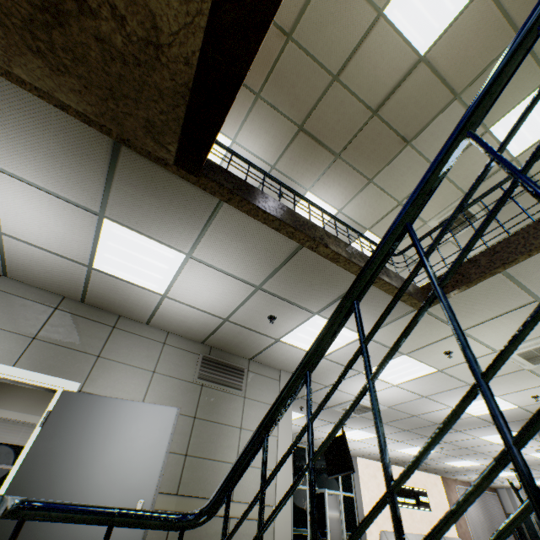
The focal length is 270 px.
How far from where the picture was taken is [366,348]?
883 millimetres

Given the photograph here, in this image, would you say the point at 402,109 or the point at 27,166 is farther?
the point at 402,109

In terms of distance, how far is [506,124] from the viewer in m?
5.15

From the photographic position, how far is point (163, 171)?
2.51 meters

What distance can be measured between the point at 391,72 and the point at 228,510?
6.11m

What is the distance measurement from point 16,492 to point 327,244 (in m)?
4.12

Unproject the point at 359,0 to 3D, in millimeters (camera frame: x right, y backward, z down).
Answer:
(1355, -4070, -4064)

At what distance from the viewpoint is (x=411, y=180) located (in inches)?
239

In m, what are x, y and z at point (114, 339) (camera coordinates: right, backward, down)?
(-2.40, -4.16, 1.07)

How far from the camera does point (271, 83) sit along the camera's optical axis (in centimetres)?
491

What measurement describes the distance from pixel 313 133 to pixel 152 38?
4752 mm

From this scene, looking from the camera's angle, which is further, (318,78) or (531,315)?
(318,78)

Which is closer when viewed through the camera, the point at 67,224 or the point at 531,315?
the point at 531,315

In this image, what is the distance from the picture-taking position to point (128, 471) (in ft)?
10.2

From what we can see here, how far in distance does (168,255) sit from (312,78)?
13.4 ft

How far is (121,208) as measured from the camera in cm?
285

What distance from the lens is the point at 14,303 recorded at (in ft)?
12.2

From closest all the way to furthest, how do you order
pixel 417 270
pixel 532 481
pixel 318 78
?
pixel 532 481 < pixel 417 270 < pixel 318 78

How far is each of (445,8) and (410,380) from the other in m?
6.38

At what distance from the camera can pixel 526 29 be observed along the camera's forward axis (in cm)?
84

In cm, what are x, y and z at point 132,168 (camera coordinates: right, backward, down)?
(-128, -251, -94)

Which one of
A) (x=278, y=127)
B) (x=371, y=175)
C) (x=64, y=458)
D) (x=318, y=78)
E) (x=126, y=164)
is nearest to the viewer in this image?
(x=126, y=164)

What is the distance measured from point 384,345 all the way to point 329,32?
521cm
